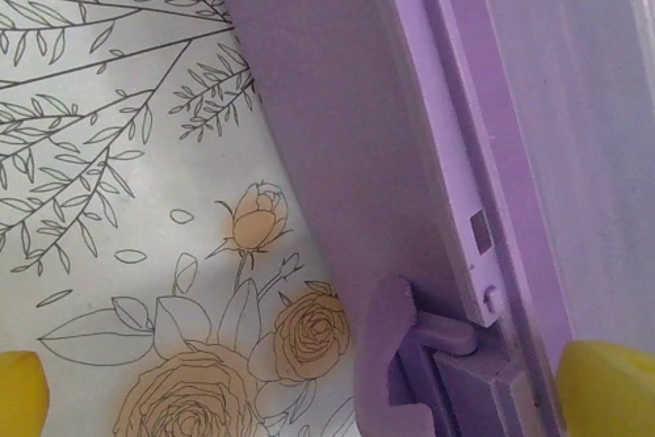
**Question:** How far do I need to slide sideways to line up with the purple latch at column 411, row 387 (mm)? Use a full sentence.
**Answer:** The lateral move that lines the hand up with the purple latch at column 411, row 387 is 21 millimeters right.

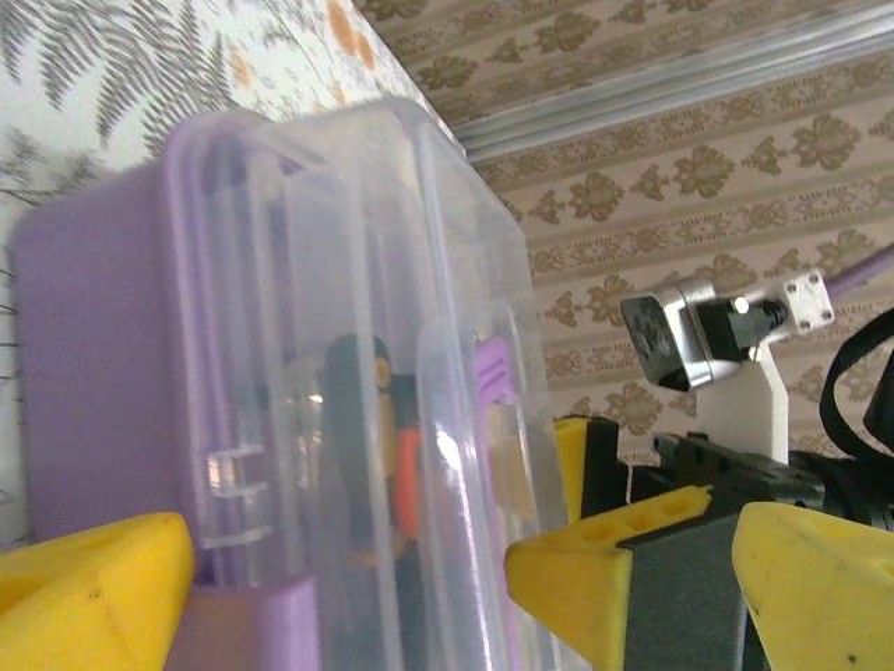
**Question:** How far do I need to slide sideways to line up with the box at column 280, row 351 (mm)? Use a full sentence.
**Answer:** The lateral move that lines the hand up with the box at column 280, row 351 is 42 millimeters left.

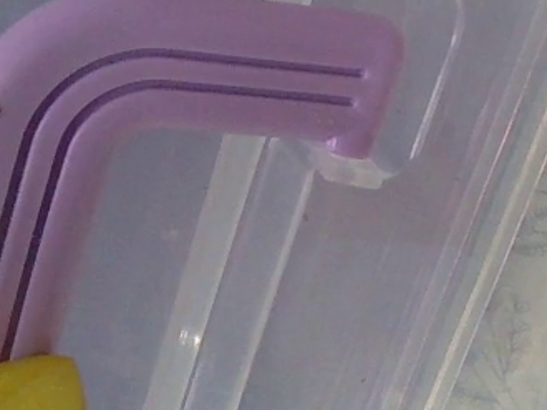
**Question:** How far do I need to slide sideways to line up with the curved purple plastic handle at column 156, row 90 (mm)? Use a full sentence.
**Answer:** The lateral move that lines the hand up with the curved purple plastic handle at column 156, row 90 is 29 millimeters left.

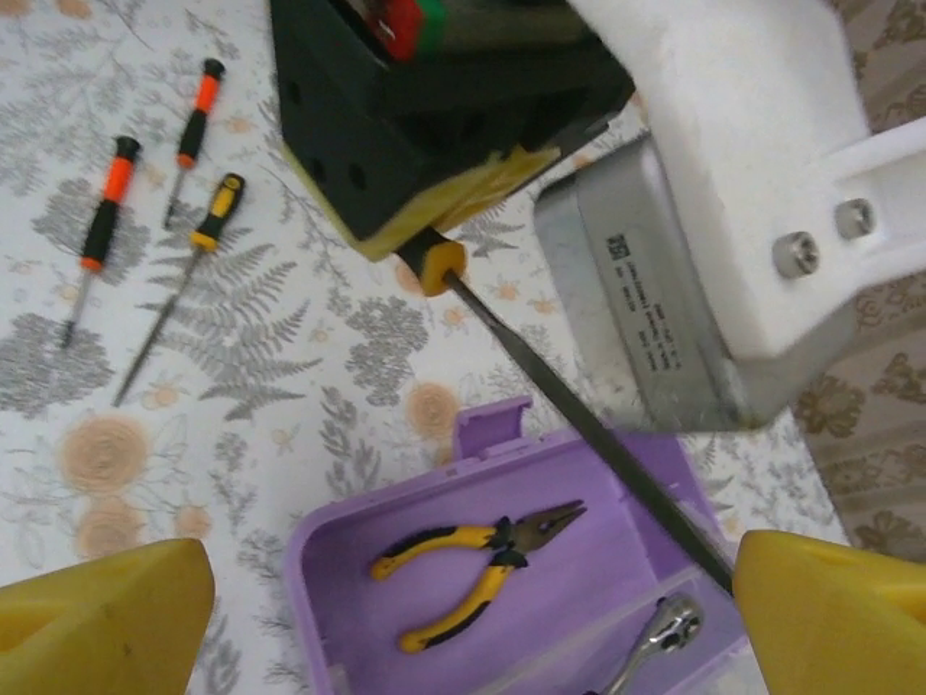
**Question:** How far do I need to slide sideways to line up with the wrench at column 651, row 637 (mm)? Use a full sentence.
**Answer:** The lateral move that lines the hand up with the wrench at column 651, row 637 is 96 millimeters right.

